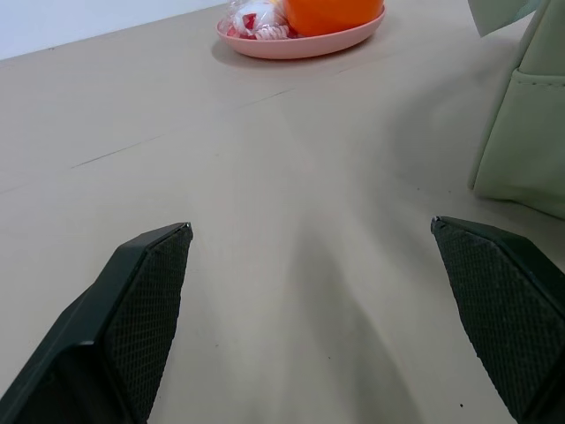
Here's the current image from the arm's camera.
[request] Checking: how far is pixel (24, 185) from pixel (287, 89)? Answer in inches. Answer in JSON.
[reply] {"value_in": 9.0}
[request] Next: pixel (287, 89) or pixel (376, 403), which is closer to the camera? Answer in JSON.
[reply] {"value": "pixel (376, 403)"}
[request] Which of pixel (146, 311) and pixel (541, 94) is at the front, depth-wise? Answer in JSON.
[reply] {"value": "pixel (146, 311)"}
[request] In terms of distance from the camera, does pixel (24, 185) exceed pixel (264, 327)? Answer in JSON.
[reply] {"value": true}
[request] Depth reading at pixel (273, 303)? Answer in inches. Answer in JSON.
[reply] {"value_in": 6.0}
